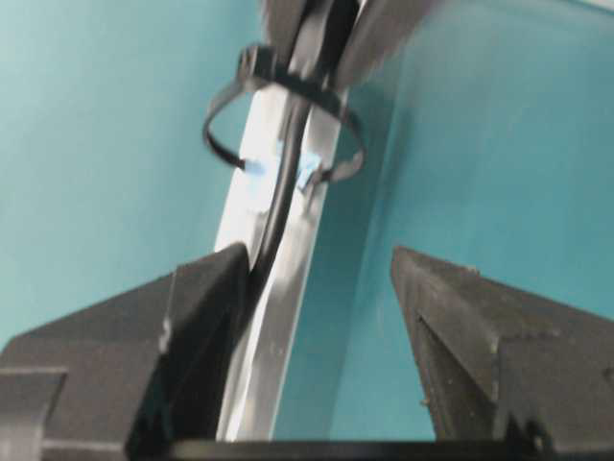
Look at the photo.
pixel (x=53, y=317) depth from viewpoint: 200 millimeters
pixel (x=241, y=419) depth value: 174 millimeters
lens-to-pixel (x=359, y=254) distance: 219 millimeters
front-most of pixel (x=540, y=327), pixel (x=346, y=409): pixel (x=540, y=327)
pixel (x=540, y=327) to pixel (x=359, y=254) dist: 135 millimeters
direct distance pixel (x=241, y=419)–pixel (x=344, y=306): 58 millimeters
